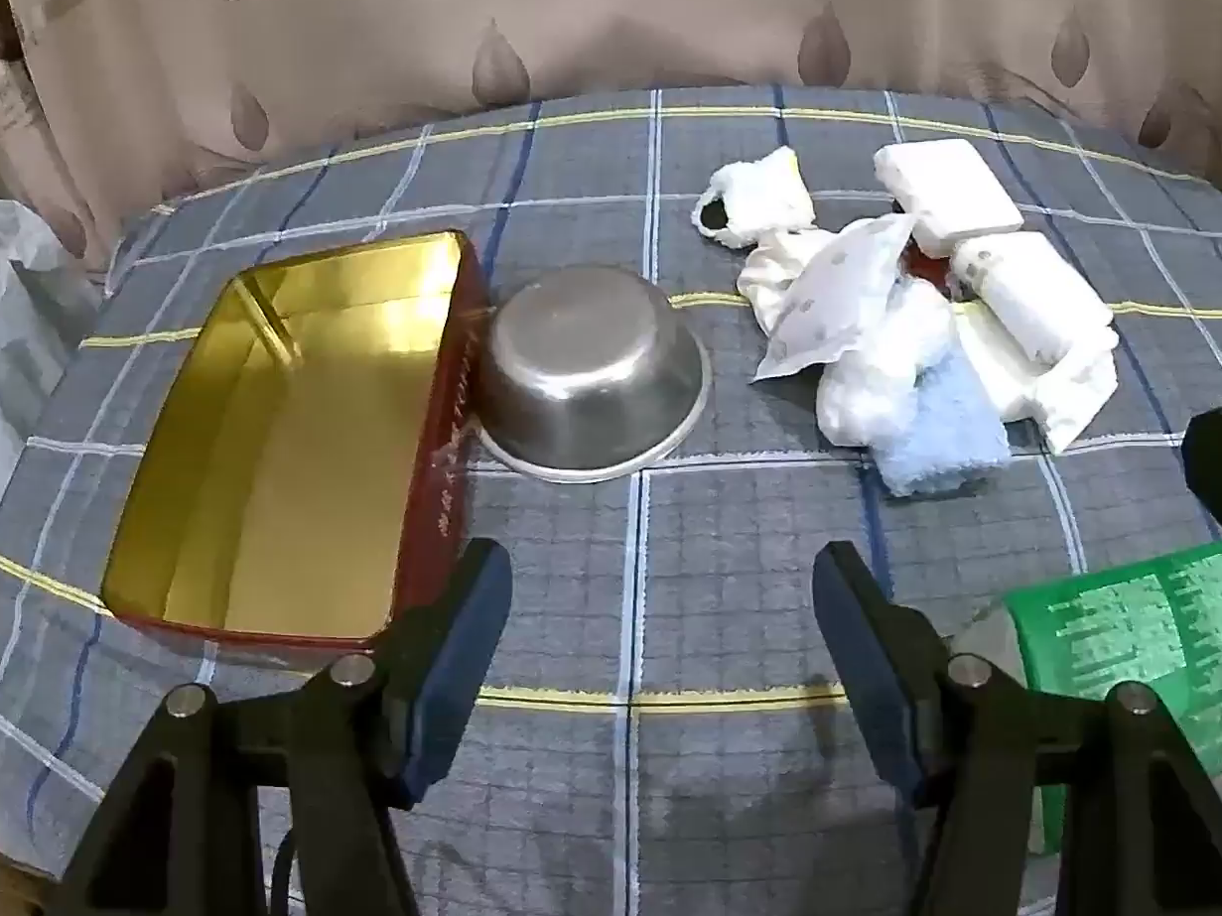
The width across the round metal bowl works out to 4.5 inches.
The z-distance from the camera to the round metal bowl is 10.6 inches.
From the viewpoint of this photo, the white plastic bag located at (832,306) is 10.5 inches away.
